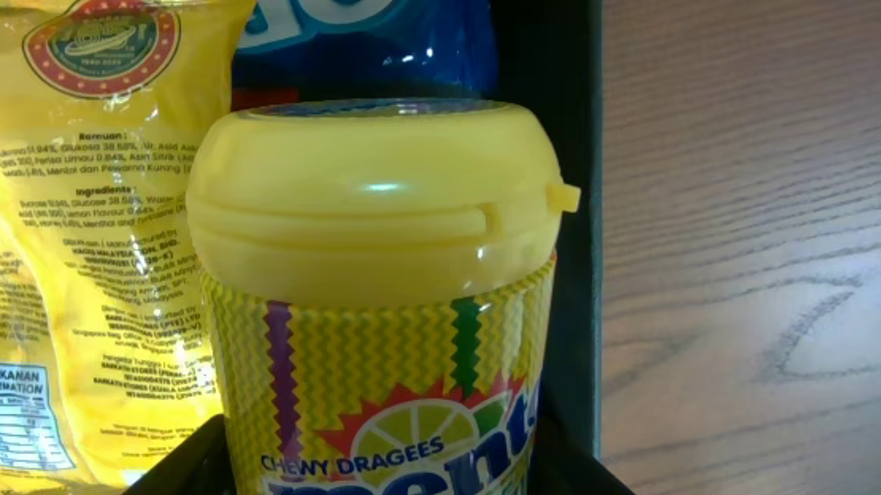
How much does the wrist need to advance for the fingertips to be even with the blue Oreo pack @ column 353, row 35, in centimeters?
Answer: 8.3
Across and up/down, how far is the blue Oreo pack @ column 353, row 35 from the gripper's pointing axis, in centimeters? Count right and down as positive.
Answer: (-0.6, -6.6)
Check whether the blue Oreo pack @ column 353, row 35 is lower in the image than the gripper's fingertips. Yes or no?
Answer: no
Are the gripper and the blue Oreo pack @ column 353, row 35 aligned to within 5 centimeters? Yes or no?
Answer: no
